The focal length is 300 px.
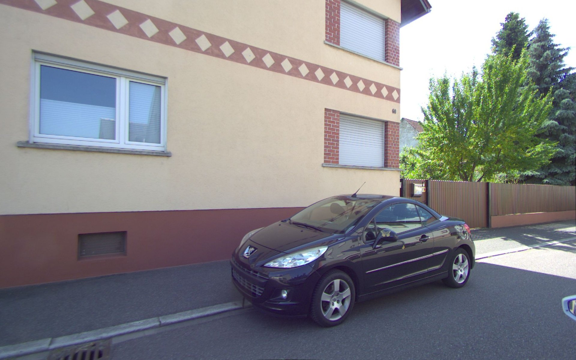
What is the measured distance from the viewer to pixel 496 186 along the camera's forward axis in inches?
456

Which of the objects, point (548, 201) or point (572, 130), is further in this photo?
point (572, 130)

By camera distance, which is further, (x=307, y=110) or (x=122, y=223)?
(x=307, y=110)

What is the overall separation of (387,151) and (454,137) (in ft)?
18.9

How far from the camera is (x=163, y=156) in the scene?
5.12 metres

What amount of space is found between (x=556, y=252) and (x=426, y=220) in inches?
211

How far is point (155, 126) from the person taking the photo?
526 cm

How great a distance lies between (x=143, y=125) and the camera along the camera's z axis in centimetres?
511

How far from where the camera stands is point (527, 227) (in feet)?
35.3

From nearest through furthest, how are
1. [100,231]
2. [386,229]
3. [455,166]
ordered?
[386,229], [100,231], [455,166]

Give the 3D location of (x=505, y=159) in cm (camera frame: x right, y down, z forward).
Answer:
(846, -87, 1163)

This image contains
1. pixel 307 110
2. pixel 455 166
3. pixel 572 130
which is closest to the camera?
pixel 307 110

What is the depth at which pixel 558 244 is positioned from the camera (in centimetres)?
804

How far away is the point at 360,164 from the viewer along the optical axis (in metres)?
7.80

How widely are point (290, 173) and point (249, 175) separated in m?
0.99

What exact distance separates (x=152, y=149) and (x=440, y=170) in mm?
11822

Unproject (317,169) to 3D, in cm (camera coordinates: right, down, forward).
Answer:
(64, -29, 694)

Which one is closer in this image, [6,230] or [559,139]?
[6,230]

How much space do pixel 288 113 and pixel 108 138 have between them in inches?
136

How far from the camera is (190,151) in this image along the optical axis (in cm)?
535

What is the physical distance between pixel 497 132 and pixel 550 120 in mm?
5409

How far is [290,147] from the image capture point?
6.55 metres

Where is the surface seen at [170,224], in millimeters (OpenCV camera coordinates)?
(-2085, 714, 5156)
